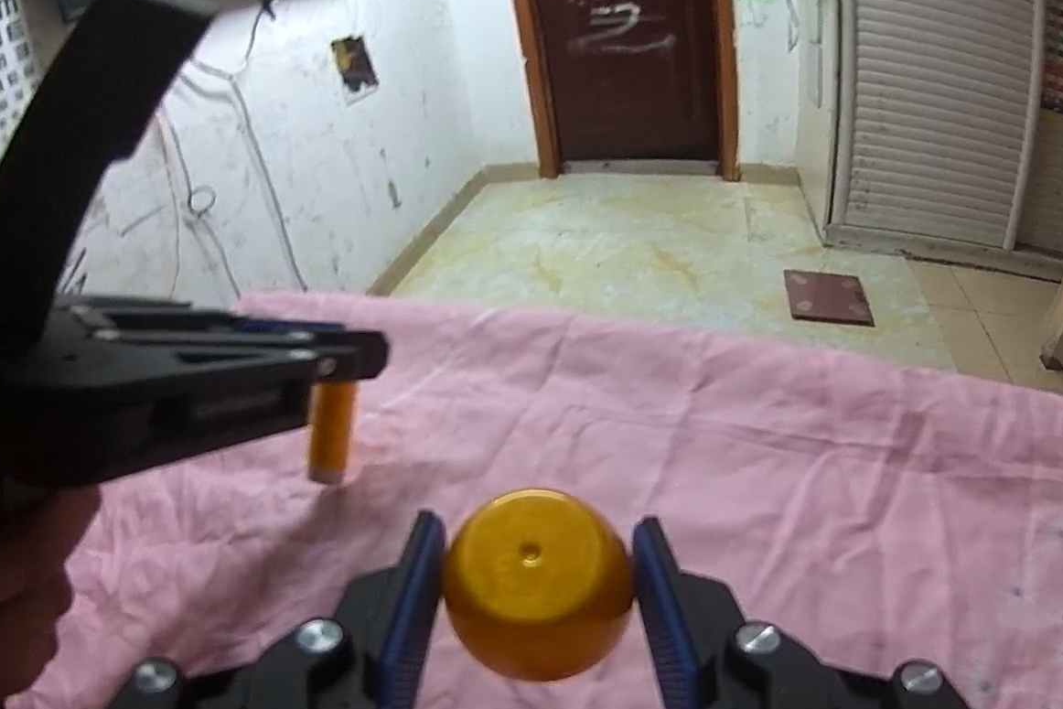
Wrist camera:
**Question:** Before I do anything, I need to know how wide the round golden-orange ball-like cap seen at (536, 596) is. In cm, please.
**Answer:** About 3.8 centimetres

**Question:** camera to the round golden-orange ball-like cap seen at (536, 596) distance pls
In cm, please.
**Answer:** About 10.4 centimetres

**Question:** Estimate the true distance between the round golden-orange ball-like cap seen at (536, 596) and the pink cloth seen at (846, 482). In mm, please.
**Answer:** About 137 millimetres

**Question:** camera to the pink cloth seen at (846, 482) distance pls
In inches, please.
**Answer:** About 7.1 inches

